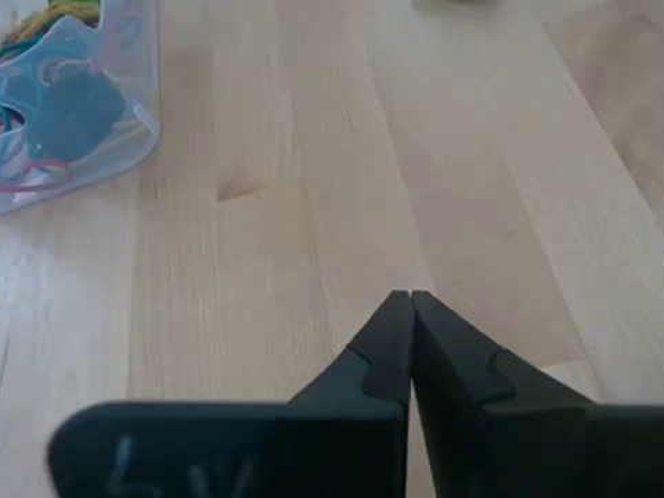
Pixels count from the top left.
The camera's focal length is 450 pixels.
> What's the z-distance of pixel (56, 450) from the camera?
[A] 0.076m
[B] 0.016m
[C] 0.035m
C
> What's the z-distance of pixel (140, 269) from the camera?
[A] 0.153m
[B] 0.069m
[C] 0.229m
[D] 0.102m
C
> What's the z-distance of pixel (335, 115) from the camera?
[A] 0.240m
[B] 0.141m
A
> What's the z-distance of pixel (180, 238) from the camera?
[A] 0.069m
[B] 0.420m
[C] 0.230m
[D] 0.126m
C
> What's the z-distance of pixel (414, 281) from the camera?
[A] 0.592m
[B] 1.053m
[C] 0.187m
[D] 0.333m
C
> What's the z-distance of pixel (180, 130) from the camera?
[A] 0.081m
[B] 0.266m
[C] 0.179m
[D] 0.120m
B
